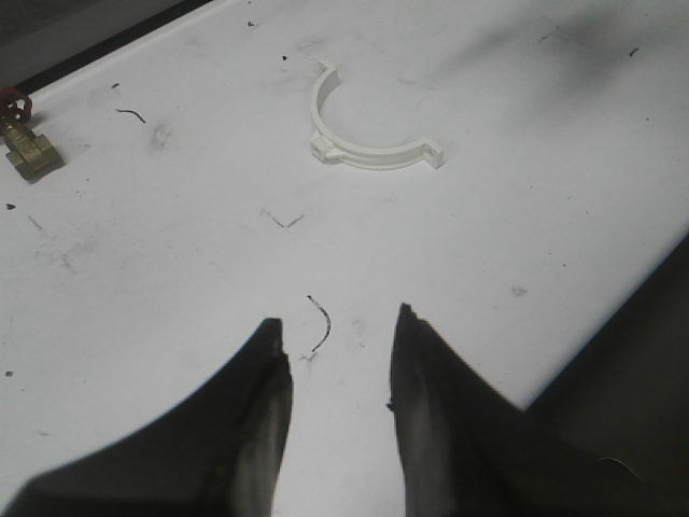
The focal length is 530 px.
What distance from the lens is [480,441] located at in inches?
2.80

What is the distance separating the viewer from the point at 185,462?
0.06 metres

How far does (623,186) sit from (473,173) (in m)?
0.12

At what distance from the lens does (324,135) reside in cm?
43.4

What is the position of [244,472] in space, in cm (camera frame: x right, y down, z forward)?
(-1.4, 3.4, 7.5)

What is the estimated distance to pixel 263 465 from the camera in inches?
3.45

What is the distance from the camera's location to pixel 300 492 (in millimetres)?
311

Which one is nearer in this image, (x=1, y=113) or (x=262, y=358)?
(x=262, y=358)

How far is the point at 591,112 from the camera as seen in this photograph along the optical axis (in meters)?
0.47

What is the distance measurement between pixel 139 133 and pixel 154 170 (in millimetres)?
48

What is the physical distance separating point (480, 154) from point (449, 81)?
90mm

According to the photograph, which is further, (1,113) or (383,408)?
(1,113)

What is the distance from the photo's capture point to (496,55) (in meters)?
0.51

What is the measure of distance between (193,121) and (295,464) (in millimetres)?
303

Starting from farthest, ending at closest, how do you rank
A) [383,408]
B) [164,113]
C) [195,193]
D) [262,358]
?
1. [164,113]
2. [195,193]
3. [383,408]
4. [262,358]

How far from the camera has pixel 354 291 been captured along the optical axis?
379 millimetres

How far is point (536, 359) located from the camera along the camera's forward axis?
34.9cm

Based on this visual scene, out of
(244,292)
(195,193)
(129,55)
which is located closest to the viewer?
(244,292)

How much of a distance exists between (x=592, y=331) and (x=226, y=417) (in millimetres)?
339

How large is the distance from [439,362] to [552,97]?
0.44 meters

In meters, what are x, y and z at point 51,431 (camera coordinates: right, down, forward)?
(-0.185, 0.124, 0.334)

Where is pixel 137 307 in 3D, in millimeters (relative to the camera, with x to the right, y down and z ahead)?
(-148, 52, 378)
